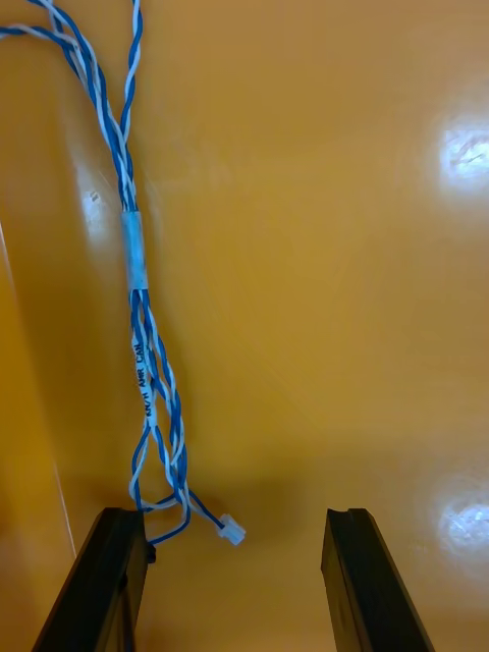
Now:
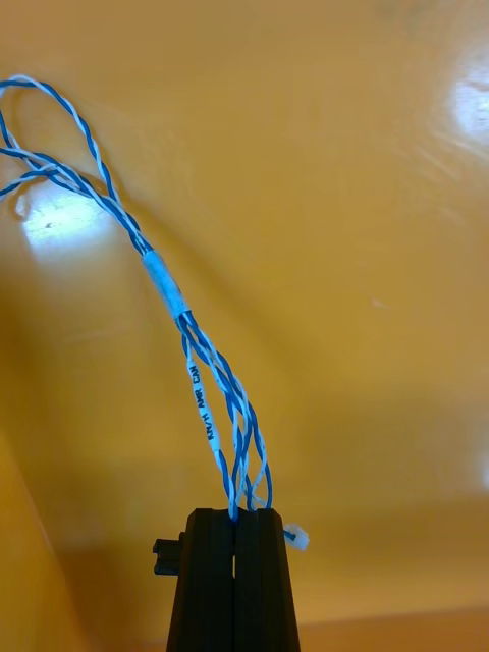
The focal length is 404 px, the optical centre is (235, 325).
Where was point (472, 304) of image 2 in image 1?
out of view
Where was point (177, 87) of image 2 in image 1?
[345, 140]
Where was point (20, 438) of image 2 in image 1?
[77, 505]
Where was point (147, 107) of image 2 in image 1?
[305, 156]
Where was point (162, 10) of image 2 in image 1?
[344, 55]
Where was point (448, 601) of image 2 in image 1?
out of view
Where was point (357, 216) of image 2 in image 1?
out of view
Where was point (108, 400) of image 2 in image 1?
[193, 472]
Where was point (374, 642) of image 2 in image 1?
out of view
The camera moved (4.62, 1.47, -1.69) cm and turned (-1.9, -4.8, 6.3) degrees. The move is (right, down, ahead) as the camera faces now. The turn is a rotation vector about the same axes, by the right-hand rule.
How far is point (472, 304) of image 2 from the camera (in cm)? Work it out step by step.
In image 1: out of view, so can't triangulate
Estimated depth ≈ 12.0 cm
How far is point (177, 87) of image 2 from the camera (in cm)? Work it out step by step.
In image 1: (345, 140)
Lens distortion: small
Without the rotation = (345, 140) rotated by (1.9, 4.8, -6.3) degrees = (362, 105)
Disparity in x = 362 − 177 = 185 px
Pixels from centre = 362 − 235 = 127 px
Depth = (focal length × move right − pixels from centre × move ahead) / disparity = (404 × 4.62 − 127 × (-1.69)) / 185 = (1866.48 − (-214.63)) / 185 = 2081.11 / 185 = 11.2 cm
